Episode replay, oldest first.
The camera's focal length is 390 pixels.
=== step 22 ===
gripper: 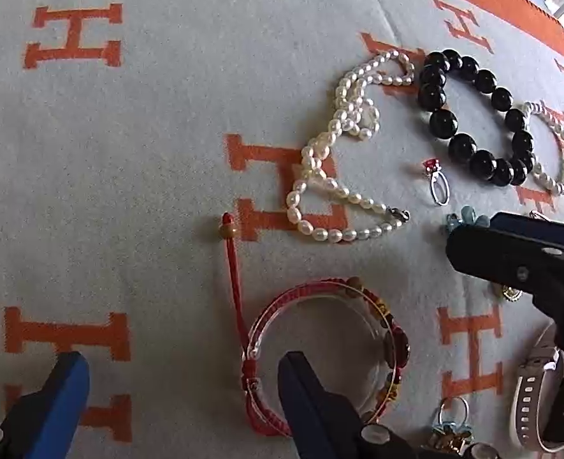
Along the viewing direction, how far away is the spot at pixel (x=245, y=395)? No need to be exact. 0.12 metres.
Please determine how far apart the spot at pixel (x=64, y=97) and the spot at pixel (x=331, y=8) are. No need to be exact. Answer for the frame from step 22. 0.15 metres.
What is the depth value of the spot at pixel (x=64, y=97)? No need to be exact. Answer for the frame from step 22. 0.13 metres.
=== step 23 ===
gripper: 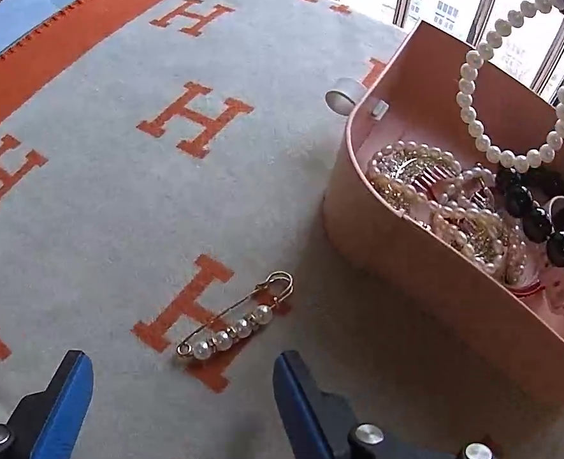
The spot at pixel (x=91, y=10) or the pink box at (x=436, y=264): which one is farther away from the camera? The spot at pixel (x=91, y=10).
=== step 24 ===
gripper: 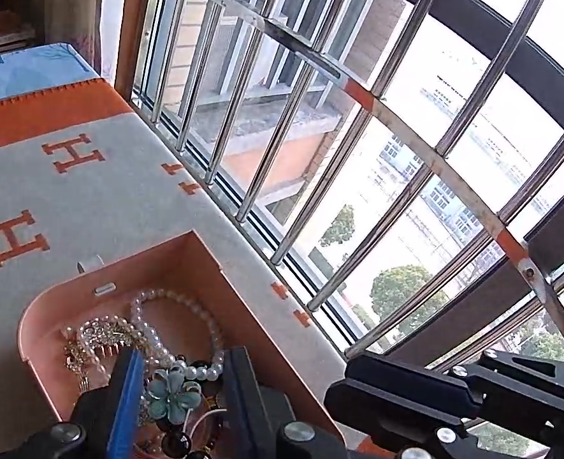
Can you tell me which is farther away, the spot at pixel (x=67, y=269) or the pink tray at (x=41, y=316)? The spot at pixel (x=67, y=269).
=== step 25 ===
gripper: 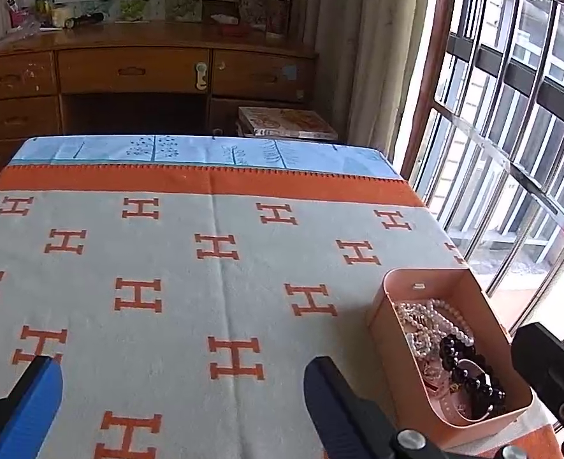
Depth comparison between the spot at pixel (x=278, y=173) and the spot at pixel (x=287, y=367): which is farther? The spot at pixel (x=278, y=173).
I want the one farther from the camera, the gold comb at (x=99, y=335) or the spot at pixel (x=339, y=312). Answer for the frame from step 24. The spot at pixel (x=339, y=312).
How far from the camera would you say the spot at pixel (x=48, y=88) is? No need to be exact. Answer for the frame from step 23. 0.21 metres.
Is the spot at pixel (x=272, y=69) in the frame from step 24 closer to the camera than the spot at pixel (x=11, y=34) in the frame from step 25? Yes.
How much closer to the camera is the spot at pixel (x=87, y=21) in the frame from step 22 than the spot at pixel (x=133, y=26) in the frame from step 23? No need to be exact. 0.10 metres.
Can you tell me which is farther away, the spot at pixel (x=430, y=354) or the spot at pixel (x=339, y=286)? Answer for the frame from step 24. The spot at pixel (x=339, y=286).
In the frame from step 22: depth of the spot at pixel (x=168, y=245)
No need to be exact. 0.13 metres.
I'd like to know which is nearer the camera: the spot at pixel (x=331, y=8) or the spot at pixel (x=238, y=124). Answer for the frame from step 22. The spot at pixel (x=238, y=124).
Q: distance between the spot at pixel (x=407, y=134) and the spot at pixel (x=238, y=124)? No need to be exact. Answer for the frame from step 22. 0.08 metres.
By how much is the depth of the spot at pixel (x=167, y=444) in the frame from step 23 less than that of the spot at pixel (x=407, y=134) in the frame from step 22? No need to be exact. 0.06 metres.
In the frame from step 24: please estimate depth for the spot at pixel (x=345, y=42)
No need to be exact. 0.54 metres.
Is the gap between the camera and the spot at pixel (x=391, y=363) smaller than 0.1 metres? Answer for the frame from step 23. No.
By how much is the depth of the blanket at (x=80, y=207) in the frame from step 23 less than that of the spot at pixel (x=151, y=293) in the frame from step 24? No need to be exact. 0.08 metres.
